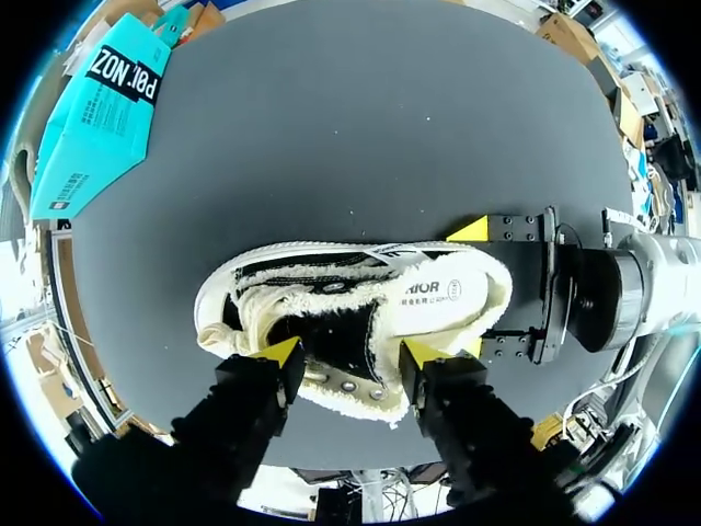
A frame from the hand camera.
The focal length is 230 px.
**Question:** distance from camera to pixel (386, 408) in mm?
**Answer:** 105 mm

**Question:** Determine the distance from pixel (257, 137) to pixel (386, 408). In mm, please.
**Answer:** 238 mm

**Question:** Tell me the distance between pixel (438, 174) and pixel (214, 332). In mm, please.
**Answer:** 218 mm

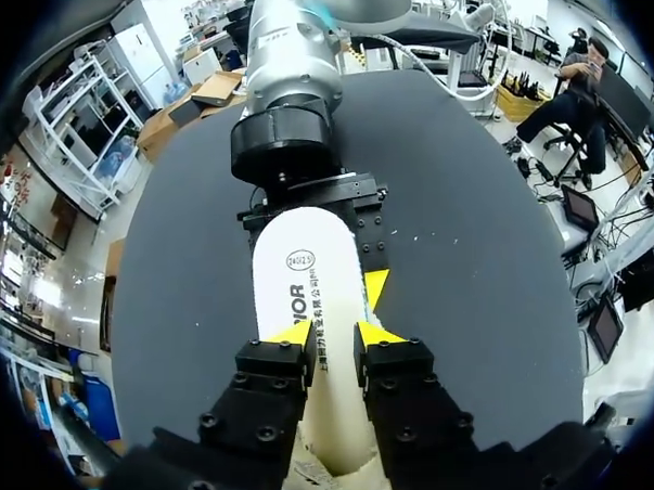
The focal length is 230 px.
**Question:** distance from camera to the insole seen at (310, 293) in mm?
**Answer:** 120 mm

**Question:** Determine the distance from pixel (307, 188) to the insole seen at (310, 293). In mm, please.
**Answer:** 92 mm

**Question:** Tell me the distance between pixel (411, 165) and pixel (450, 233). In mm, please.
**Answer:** 102 mm

